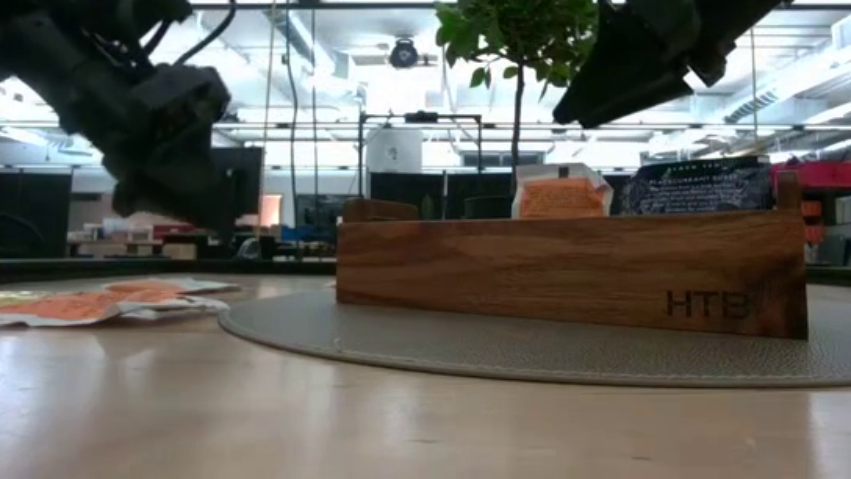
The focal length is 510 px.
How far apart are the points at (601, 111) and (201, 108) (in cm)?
33.4
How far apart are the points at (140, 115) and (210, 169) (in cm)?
7.8
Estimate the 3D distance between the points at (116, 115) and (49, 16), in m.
0.088
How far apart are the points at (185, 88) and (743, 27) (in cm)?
35.0
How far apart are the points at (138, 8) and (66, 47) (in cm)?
5.7
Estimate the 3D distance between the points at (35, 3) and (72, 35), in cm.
5.8
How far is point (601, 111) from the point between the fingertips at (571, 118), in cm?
2.8
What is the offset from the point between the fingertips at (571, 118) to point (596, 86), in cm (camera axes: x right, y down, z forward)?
0.4, -1.2, -4.7
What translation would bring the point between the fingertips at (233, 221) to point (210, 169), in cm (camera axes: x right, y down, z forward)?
-0.7, -4.1, -2.6
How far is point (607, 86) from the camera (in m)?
0.302
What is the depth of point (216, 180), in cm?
39.5
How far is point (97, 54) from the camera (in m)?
0.387
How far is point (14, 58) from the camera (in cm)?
36.6
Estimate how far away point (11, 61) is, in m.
0.368
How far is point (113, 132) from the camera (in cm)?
37.2
